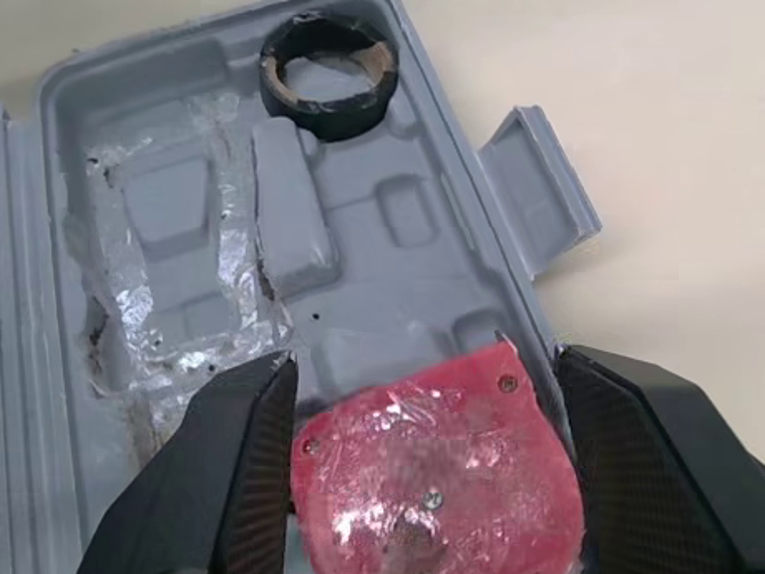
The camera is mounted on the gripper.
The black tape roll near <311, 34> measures 4.3 cm across.
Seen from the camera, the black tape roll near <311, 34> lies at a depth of 20.9 cm.
